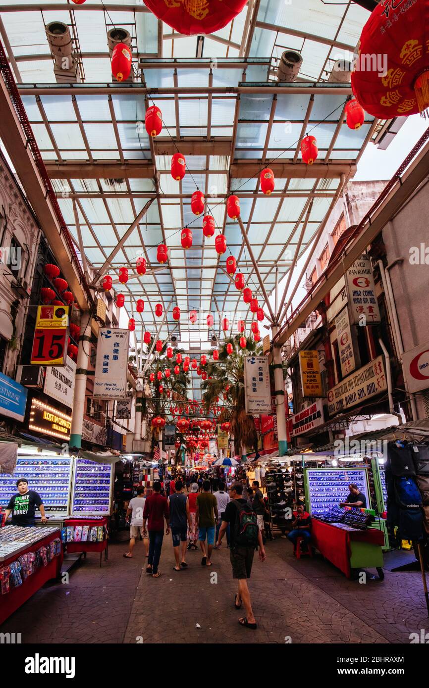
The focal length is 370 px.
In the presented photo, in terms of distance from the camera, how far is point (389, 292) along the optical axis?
38.0 feet

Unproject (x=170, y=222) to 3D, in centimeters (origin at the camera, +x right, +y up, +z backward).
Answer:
(-215, 595, -1803)

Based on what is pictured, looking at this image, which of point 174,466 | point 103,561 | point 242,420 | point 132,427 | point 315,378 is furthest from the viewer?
point 174,466

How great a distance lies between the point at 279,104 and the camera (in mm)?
11672

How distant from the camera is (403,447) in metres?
6.21

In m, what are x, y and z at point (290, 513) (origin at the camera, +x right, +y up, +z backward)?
(2.78, -6.19, -13.42)

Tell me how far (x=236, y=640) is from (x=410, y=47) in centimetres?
671

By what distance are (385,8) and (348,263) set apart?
9.35 metres

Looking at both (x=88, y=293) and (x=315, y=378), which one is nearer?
(x=88, y=293)

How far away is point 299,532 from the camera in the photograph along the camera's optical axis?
9.58 m

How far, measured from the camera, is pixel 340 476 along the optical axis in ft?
36.0

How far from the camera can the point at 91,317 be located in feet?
50.1

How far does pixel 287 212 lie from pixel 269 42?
7071mm

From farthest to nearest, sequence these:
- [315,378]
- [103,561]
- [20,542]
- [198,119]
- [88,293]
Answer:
[315,378], [88,293], [198,119], [103,561], [20,542]

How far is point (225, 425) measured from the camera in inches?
1154

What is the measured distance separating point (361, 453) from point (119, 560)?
6.79m

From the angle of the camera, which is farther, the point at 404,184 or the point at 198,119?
the point at 198,119

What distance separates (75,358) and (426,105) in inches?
638

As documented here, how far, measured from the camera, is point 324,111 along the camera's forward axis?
12008 millimetres

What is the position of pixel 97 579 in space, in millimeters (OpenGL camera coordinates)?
(-2455, -4936, -7688)

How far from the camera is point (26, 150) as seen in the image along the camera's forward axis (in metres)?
8.10

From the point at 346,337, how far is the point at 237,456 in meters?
19.5
